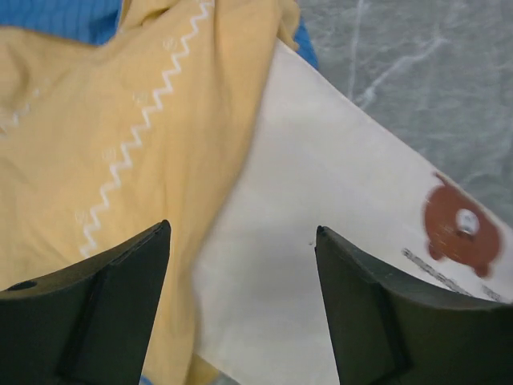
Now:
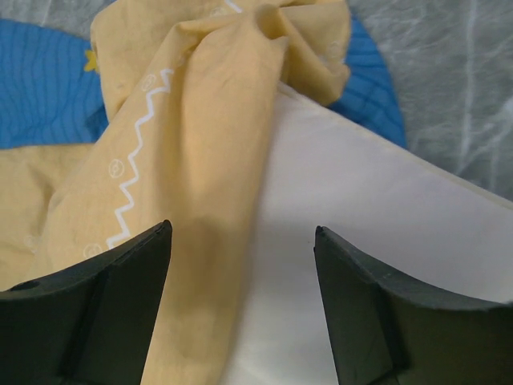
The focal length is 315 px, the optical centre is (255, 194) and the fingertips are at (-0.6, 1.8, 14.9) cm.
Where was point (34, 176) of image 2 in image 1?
[12, 56]
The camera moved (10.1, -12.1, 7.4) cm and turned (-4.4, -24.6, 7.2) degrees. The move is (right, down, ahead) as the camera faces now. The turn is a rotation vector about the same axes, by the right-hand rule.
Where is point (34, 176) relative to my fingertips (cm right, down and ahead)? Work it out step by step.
Same point in image 1: (12, 56)
Lens distortion: small
With the camera's turn undone = (12, 56) rotated by (4.4, 24.6, -7.2) degrees = (165, 76)
Disparity in x = 165 − 34 = 131 px
Pixels from centre = 165 − 255 = -90 px
Depth = (focal length × move right − pixels from centre × move ahead) / disparity = (315 × 10.1 − (-90) × 7.4) / 131 = (3181.5 − (-666)) / 131 = 3847.5 / 131 = 29.4 cm
Right of the camera ≈ -20.9 cm
Down from the camera ≈ -1.7 cm
Offset = (right, down, depth) − fingertips = (-20.9, -1.7, 29.4) − (-0.6, 1.8, 14.9) = (-20.3, -3.5, 14.5) cm
Is that point where the fingertips would close? no
